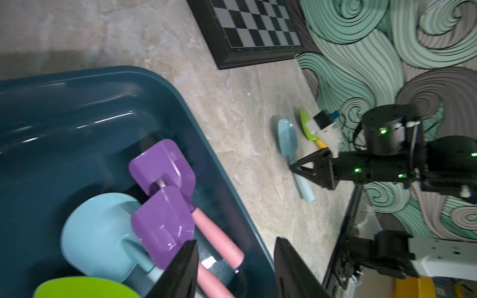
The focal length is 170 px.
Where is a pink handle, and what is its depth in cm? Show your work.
Pixel: (224, 245)
Opposite edges: (193, 211), (240, 263)
Apparent size = sqrt((240 - 193)**2 + (263 - 211)**2) = 70 px
Physical size ~ 10.0 cm
Distance = focal length * physical size / apparent size = 170 * 10.0 / 70 = 24.3 cm
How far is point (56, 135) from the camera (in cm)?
18.0
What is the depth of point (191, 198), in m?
0.250
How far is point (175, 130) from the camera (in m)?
0.231
